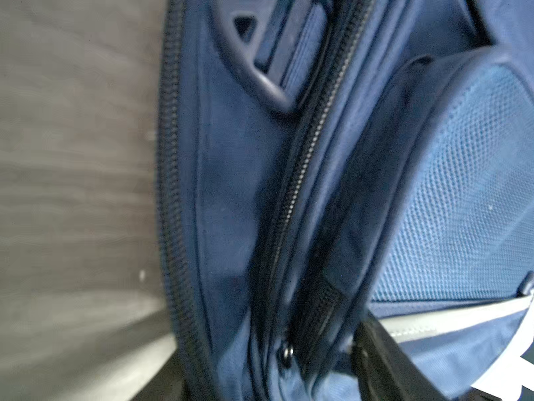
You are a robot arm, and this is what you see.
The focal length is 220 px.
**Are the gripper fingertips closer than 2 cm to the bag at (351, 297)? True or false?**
false

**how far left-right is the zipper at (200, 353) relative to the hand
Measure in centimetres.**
That's 2.5 cm left.

